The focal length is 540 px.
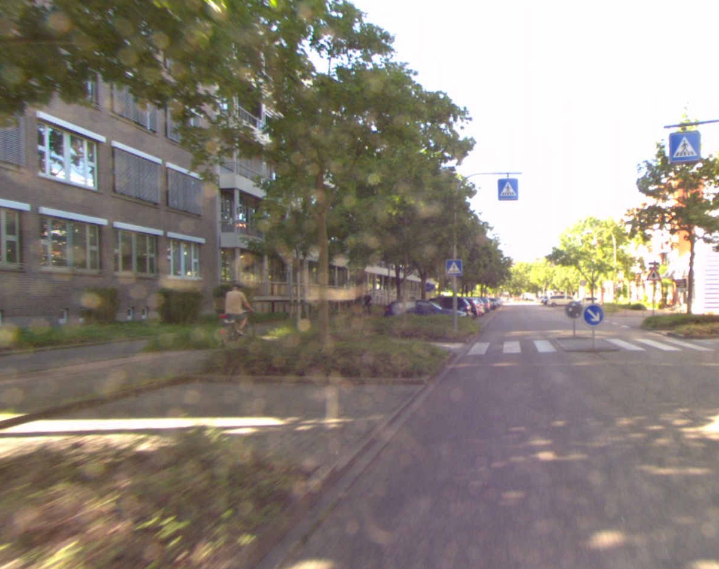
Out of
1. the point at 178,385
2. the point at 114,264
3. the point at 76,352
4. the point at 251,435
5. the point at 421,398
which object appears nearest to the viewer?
the point at 251,435

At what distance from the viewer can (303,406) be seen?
893 centimetres

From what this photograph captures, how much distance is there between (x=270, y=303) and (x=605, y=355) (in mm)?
32762

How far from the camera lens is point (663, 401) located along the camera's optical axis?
274 inches

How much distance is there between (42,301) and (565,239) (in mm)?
44254

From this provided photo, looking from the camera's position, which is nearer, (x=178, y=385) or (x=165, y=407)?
(x=165, y=407)

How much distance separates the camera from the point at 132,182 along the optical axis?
2924 centimetres

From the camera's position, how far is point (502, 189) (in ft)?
65.2

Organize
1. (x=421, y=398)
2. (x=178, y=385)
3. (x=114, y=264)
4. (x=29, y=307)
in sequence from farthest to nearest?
(x=114, y=264) → (x=29, y=307) → (x=178, y=385) → (x=421, y=398)

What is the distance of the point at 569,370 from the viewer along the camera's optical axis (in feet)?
34.3

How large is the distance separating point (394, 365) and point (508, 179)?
465 inches

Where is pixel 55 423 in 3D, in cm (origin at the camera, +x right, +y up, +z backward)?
(-370, -182, -837)

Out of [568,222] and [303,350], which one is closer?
[303,350]

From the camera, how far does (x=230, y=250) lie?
37699mm

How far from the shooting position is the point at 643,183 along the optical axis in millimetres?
24117

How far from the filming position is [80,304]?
23619 mm

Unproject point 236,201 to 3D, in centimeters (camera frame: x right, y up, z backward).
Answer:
(-655, 493, -3625)

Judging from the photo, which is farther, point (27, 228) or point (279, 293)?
point (279, 293)

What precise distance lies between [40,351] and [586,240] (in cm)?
5285

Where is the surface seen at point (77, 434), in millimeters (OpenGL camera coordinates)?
(-3208, -1845, -7753)

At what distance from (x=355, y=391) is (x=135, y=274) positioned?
21.6m

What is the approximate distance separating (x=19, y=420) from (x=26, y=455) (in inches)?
63.7

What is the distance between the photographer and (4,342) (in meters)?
16.0
